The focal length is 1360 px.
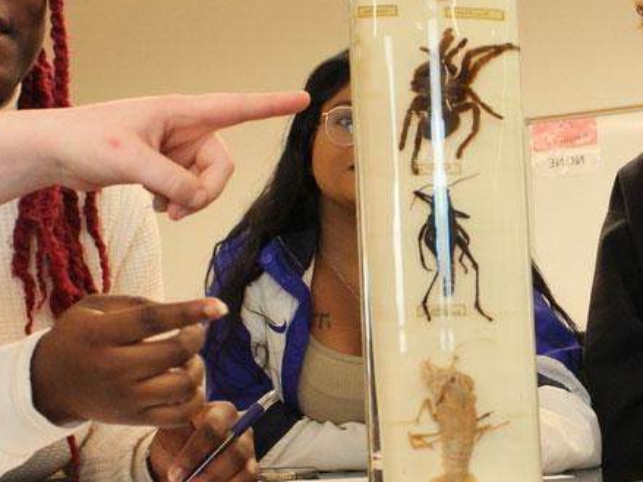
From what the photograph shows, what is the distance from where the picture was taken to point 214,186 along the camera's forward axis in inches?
32.5

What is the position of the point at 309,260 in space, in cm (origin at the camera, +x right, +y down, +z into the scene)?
(-2, 3, 194)

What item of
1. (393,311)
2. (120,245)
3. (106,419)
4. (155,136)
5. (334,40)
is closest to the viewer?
(393,311)

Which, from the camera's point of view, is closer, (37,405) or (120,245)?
(37,405)

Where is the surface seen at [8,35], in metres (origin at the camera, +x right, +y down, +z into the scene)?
(-0.34, -0.22, 1.53)

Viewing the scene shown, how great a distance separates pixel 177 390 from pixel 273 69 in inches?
195

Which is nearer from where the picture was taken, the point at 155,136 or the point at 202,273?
the point at 155,136

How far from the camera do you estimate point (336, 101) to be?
199 cm

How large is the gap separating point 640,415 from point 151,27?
4.89 m

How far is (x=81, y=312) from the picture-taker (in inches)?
38.5

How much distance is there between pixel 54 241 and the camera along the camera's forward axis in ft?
4.90

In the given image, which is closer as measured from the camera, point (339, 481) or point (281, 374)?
point (339, 481)

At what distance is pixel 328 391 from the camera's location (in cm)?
185

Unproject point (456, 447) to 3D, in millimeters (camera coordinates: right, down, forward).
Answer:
(60, 92, 609)

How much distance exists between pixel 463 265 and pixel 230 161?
277 mm

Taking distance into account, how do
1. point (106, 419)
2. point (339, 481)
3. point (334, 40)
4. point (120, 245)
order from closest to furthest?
1. point (106, 419)
2. point (339, 481)
3. point (120, 245)
4. point (334, 40)

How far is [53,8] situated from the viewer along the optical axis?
5.65ft

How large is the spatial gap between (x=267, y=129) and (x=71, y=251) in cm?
426

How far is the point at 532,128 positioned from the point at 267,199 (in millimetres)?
3256

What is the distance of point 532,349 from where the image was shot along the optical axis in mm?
636

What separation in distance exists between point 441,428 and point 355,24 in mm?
194

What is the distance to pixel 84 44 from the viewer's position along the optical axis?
20.9ft

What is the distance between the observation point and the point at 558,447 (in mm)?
1213
